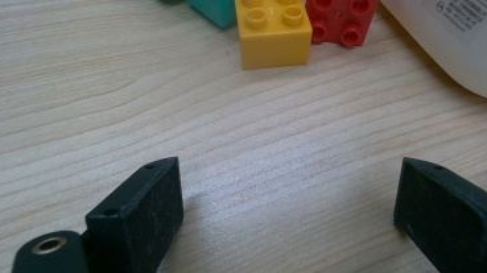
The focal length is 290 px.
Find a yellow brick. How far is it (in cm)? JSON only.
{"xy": [273, 23], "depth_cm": 12.4}
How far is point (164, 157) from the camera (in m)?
0.112
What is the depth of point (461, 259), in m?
0.063
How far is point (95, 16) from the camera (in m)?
0.157
